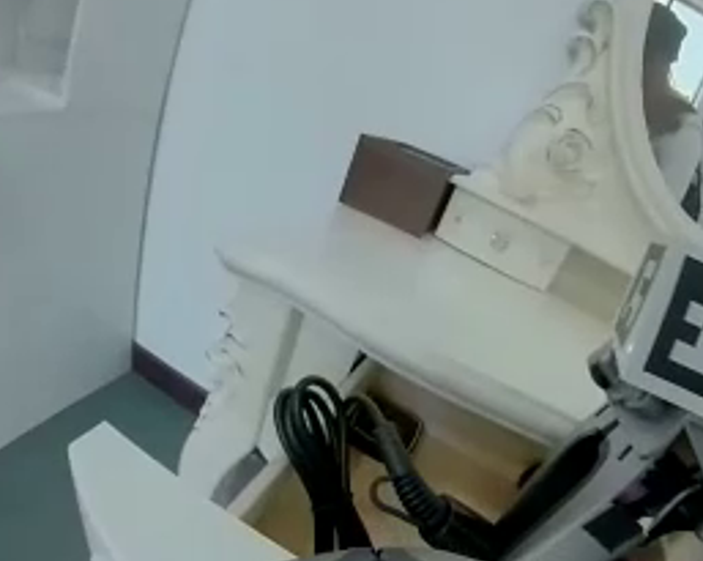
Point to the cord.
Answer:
(318, 444)

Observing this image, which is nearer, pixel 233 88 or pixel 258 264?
pixel 258 264

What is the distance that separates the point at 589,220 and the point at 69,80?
2.985 ft

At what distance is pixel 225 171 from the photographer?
0.864 meters

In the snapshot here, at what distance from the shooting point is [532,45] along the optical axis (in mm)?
583

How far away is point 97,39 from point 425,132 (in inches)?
24.32

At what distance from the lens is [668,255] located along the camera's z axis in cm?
14.2

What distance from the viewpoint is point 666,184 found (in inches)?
21.05

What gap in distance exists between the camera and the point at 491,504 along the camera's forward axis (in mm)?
341

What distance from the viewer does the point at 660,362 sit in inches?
5.40

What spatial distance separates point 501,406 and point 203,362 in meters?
0.924

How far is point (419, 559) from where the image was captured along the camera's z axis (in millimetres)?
87

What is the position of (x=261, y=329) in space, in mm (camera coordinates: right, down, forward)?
(-84, 45, 377)

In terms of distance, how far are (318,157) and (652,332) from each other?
2.310 ft

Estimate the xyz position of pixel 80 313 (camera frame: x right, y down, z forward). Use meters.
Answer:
(-0.660, 0.062, 0.911)

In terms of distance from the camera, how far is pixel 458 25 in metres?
0.620

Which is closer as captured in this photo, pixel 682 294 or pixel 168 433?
pixel 682 294

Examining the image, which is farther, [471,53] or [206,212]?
[206,212]
